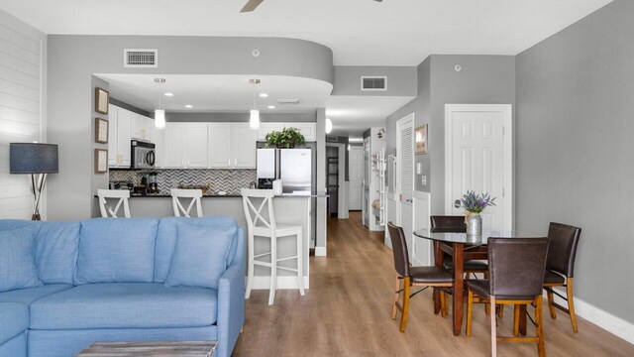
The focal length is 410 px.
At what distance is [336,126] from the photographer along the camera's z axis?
9062mm

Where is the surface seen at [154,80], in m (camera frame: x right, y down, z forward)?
(-1.89, -1.13, 4.71)

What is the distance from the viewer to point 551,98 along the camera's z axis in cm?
419

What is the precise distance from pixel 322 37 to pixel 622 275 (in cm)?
353

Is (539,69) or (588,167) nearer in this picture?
(588,167)

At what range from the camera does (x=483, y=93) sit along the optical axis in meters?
4.93

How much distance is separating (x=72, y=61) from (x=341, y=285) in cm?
385

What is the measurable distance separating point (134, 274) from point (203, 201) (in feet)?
5.42

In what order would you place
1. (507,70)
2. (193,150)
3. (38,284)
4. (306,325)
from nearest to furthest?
(38,284) → (306,325) → (507,70) → (193,150)

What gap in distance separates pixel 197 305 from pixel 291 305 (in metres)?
1.55

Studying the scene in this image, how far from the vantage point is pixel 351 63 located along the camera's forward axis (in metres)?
5.45

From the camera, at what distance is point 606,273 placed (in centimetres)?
345

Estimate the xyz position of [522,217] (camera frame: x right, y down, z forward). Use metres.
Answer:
(2.40, 0.46, 4.75)

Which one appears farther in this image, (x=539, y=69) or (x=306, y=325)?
(x=539, y=69)

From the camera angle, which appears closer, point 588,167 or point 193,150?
point 588,167

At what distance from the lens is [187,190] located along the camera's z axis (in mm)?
4223

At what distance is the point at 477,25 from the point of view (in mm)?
4035

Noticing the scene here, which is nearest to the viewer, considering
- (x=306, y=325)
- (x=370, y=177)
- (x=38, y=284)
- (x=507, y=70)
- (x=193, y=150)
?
(x=38, y=284)

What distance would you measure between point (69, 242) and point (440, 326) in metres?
2.99

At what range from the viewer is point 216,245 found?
2848 millimetres

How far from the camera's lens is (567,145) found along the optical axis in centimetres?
395

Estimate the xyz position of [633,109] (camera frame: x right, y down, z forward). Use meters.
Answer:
(2.49, -0.54, 3.20)

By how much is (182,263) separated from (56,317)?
0.78 meters
